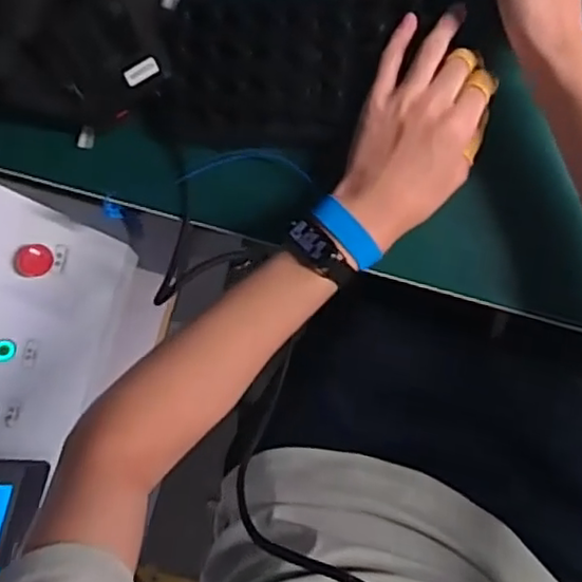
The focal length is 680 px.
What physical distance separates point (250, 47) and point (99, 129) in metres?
0.136

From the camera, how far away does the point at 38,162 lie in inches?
21.36

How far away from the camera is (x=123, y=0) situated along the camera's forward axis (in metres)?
0.468

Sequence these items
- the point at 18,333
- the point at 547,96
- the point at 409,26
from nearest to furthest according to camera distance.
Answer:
the point at 547,96, the point at 409,26, the point at 18,333

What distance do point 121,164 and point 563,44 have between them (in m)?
0.328

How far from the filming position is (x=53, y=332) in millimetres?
647

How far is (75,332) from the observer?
2.178 feet

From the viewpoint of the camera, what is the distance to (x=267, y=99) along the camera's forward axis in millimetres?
495

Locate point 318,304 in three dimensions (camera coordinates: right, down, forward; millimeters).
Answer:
(19, 9, 467)

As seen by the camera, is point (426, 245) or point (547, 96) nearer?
point (547, 96)

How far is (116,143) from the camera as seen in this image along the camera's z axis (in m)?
0.525

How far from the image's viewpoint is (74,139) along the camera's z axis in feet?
1.747

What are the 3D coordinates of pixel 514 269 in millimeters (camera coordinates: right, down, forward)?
(161, -15, 483)

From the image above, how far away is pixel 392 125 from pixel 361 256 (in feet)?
0.296

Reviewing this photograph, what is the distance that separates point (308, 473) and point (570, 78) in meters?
0.347

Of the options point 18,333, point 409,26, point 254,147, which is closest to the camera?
point 409,26

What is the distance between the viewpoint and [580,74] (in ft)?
1.305

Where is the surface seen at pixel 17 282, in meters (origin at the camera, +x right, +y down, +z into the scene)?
(-0.246, -0.008, 0.619)

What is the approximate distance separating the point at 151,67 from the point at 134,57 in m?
0.016

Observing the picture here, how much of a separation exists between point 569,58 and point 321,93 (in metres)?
0.169

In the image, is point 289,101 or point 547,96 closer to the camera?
point 547,96

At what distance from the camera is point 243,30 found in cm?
48.2

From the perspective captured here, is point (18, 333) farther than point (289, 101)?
Yes
